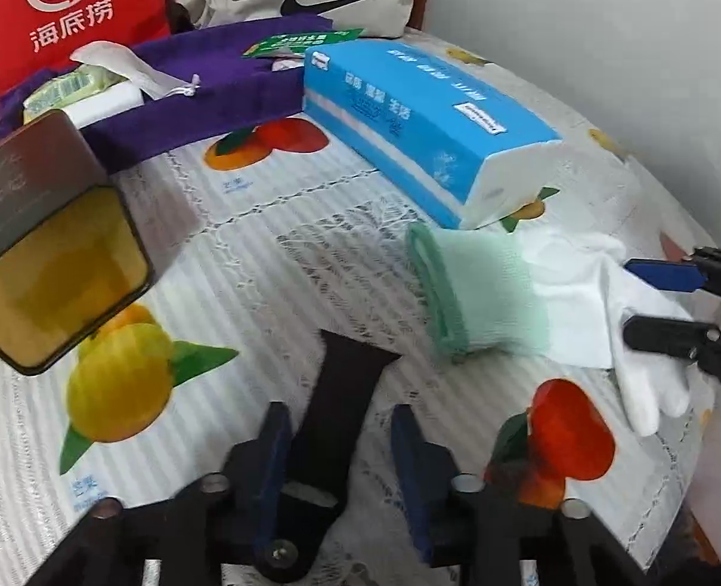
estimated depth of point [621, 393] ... 14.6 cm.
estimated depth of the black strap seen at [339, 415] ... 12.6 cm.
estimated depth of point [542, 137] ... 17.0 cm.
